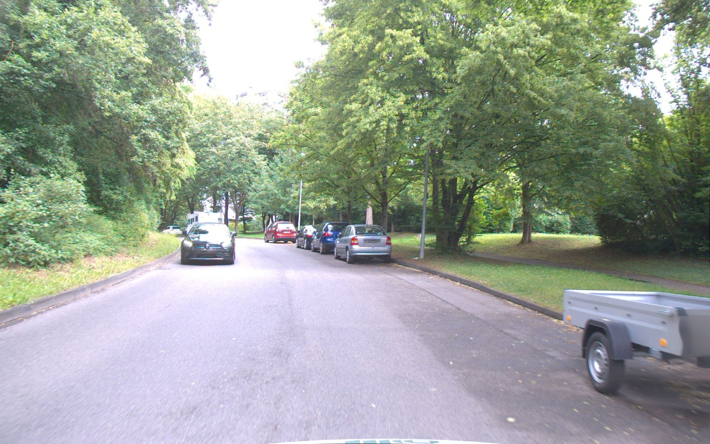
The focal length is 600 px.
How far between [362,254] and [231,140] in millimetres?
47002

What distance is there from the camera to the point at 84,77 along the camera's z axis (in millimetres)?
14806

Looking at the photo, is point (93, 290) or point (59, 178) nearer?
point (93, 290)

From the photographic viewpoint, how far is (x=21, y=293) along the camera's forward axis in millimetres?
9611

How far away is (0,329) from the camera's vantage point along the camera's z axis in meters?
8.14

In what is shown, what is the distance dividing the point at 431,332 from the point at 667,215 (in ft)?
73.2

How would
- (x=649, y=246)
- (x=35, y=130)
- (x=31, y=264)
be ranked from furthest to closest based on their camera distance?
(x=649, y=246)
(x=35, y=130)
(x=31, y=264)

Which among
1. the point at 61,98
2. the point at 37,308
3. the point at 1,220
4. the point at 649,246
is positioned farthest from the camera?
the point at 649,246

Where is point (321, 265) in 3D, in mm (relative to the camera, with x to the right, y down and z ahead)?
(-1428, 1609, 21460)

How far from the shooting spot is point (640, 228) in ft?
85.8

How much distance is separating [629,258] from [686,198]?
301 cm

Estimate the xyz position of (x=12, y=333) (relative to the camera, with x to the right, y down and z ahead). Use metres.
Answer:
(-4.55, 1.43, 7.81)

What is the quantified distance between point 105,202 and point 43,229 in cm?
1511

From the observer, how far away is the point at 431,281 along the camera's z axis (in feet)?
50.5

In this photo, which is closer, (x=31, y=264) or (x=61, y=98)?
(x=31, y=264)

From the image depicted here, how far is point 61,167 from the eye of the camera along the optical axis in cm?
1666

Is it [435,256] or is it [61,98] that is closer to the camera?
[61,98]

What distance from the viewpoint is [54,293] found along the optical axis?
10.7 m

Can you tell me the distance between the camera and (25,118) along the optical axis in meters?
15.8

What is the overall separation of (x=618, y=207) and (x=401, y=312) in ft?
47.6

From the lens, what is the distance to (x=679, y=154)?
2397 centimetres

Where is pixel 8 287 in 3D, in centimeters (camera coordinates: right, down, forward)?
(-598, 112, 1013)

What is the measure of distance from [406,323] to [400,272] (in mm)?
9259
